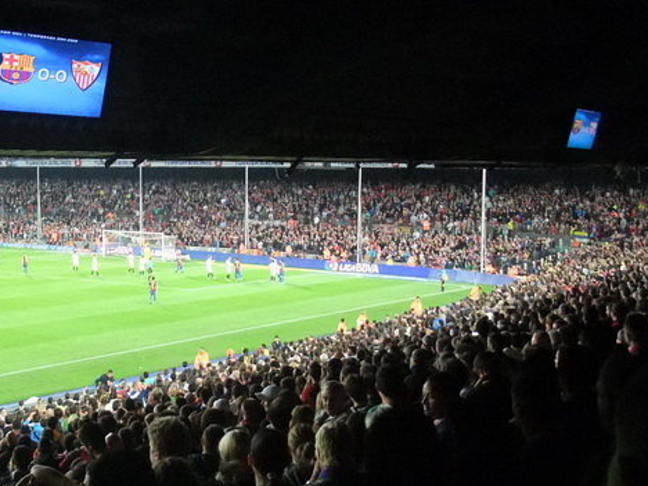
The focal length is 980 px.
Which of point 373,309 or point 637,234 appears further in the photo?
point 637,234

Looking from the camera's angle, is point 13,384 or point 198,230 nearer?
point 13,384

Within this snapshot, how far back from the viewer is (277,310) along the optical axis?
36.9 metres

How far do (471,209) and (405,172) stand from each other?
23.1 ft

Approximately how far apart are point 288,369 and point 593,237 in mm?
39770

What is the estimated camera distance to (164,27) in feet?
59.9

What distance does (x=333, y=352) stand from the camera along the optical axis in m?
18.7

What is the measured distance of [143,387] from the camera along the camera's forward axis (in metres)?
20.7

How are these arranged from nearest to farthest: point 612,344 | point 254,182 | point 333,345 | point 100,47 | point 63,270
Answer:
point 612,344, point 100,47, point 333,345, point 63,270, point 254,182

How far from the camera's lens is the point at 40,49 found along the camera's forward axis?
14351mm

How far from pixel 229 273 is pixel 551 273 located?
19.6 metres

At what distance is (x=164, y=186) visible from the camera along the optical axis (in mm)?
73201

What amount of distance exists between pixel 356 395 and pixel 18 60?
8.87 meters

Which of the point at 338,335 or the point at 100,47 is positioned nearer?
the point at 100,47

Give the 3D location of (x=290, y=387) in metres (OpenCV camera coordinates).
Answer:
(-0.35, 1.46, 9.92)

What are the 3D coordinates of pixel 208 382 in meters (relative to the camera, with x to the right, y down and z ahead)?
(-1.92, 2.33, 16.21)

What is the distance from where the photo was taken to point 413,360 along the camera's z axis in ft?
32.2

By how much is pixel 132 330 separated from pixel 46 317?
382cm

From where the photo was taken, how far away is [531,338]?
10863mm

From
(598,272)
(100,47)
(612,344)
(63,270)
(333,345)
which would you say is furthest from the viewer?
(63,270)

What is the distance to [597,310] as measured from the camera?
478 inches

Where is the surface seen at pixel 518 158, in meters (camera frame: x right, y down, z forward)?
(5.39, -2.36, 28.54)

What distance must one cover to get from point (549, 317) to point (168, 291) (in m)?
29.7
